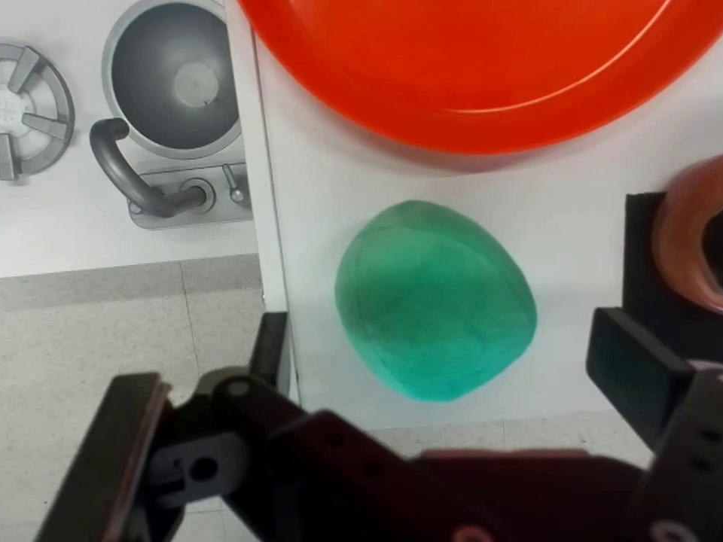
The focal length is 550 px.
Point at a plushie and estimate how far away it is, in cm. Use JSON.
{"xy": [436, 300], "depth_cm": 16.4}
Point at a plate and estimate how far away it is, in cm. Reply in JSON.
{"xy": [493, 74], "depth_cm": 19.6}
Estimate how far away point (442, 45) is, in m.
0.195
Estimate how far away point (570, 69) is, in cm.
19.2
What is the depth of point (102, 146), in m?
0.431
